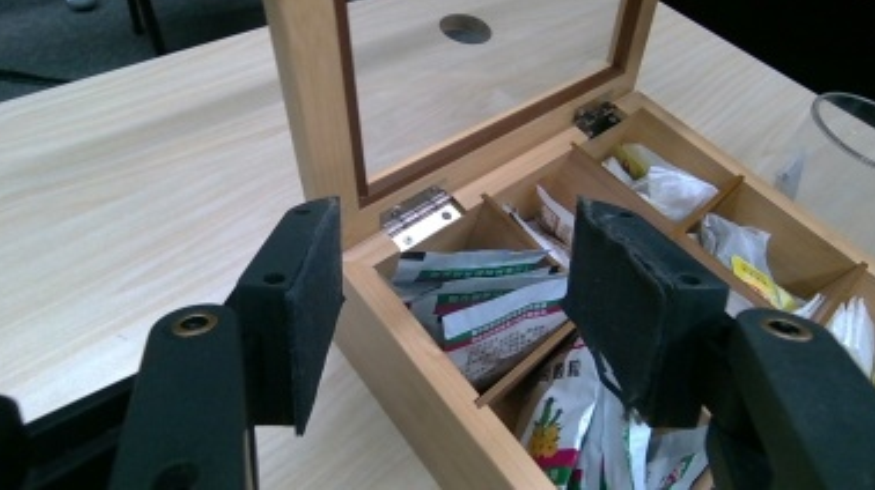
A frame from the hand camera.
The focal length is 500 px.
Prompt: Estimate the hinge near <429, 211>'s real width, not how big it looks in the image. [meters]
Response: 0.018 meters

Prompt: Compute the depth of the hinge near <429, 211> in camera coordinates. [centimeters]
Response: 23.1 centimeters

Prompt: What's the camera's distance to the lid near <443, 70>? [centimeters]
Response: 22.2 centimeters

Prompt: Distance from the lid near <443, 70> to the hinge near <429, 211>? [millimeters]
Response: 63 millimeters

